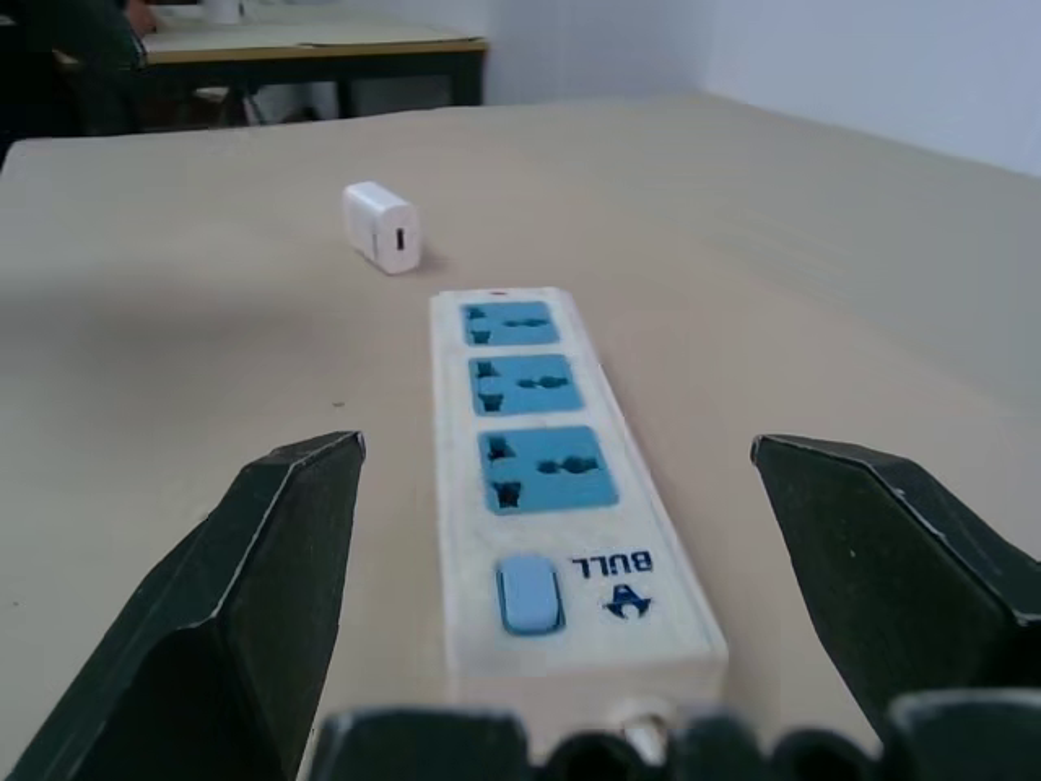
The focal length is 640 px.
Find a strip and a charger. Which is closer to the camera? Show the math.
Strip: at (545, 471), depth: about 17.9 cm
Charger: at (381, 226), depth: about 34.7 cm
Comparison: 17.9 < 34.7
Closer: strip
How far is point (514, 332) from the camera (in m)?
0.240
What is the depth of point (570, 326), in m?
0.247
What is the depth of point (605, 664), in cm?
12.7
